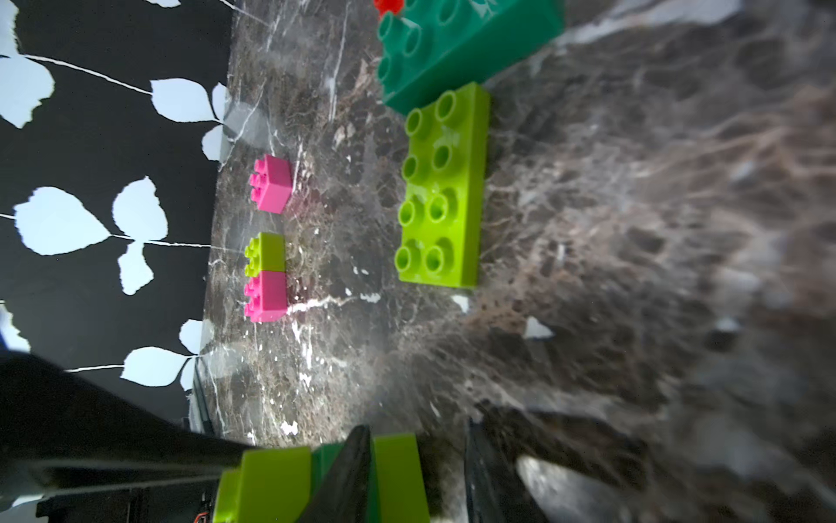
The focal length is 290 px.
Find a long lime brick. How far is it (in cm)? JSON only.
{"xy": [442, 171], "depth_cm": 9.8}
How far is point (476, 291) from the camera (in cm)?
10.2
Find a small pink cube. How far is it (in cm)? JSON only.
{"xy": [271, 180], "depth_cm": 23.6}
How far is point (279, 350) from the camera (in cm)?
24.2
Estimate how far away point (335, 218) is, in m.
0.184
